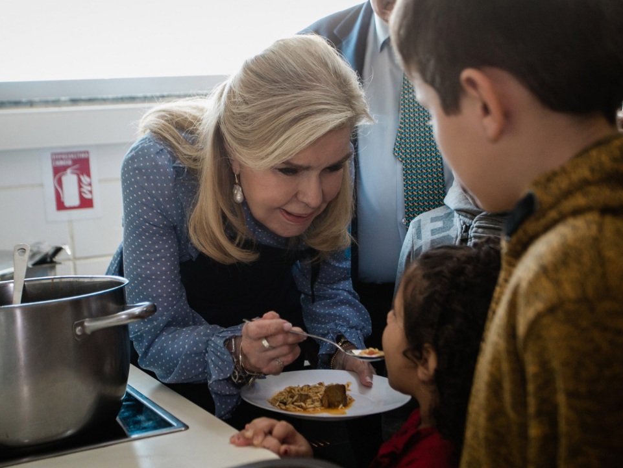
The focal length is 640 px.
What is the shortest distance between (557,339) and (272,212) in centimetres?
94

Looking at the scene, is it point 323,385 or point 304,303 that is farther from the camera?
point 304,303

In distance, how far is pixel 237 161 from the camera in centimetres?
136

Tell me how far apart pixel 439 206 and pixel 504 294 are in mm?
1264

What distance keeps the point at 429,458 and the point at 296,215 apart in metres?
0.60

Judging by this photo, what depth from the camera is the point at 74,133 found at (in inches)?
81.7

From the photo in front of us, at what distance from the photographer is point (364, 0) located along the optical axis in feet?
7.67

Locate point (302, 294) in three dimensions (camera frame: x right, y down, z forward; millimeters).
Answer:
(-23, 146, 1568)

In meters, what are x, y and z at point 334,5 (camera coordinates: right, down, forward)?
(0.10, -0.95, 2.69)

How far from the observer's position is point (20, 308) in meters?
0.67

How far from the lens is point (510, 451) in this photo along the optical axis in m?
0.53

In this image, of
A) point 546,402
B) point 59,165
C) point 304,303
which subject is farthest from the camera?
point 59,165

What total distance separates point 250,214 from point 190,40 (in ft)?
4.28

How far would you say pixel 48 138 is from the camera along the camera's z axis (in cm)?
204

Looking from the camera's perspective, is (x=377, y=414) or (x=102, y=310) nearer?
(x=102, y=310)

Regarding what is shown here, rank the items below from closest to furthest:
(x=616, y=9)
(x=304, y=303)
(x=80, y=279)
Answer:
(x=616, y=9), (x=80, y=279), (x=304, y=303)

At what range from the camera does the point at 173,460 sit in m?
0.71

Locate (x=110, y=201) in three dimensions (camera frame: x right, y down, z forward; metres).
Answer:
(-0.70, -0.11, 2.21)

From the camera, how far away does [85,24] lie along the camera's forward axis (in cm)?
233

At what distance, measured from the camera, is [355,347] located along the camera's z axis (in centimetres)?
141

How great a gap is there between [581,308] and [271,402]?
772 mm

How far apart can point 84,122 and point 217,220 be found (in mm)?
992

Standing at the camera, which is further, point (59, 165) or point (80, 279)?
point (59, 165)
